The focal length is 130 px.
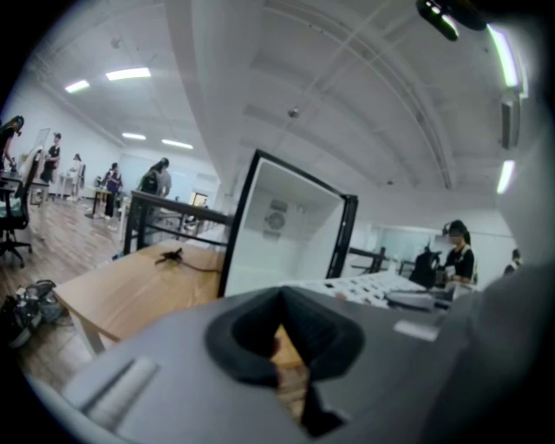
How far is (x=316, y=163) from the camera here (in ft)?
12.00

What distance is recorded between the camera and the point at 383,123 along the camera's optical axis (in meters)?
1.78

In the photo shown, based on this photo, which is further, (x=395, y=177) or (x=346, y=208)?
(x=395, y=177)

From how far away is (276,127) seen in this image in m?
2.66

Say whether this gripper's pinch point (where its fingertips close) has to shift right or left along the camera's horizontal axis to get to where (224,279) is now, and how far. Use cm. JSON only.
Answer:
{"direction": "left", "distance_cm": 15.5}

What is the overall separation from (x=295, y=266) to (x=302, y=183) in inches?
16.70

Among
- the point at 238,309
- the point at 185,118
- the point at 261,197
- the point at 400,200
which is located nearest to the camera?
the point at 238,309

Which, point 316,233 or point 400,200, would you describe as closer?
point 316,233

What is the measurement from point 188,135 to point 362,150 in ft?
15.06

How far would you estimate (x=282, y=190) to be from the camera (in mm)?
537

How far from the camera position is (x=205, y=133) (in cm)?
173.1

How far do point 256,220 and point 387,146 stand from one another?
363.6cm

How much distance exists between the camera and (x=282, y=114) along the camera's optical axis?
2.25 metres

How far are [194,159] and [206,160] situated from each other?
417 mm

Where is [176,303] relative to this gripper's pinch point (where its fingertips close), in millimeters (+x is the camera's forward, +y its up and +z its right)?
(160, -168, -291)

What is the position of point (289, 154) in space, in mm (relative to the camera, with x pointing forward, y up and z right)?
(3562, 2010, 294)

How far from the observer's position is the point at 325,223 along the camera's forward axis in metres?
0.55

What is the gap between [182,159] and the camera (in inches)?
135.15

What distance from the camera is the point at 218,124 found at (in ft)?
6.12

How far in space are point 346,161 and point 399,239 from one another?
9.947 ft

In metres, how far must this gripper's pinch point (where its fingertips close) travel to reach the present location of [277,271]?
0.55

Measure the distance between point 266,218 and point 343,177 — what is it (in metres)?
4.35

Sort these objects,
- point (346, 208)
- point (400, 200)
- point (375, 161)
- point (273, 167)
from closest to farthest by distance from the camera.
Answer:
point (273, 167) < point (346, 208) < point (375, 161) < point (400, 200)

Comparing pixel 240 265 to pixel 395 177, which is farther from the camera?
pixel 395 177

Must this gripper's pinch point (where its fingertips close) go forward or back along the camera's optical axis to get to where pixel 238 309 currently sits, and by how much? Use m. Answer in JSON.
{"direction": "back", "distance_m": 0.046}

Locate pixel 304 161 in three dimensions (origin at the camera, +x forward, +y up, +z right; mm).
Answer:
(3717, 1875, 781)

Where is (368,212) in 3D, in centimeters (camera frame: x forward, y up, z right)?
(432.7, 38.5, 336.9)
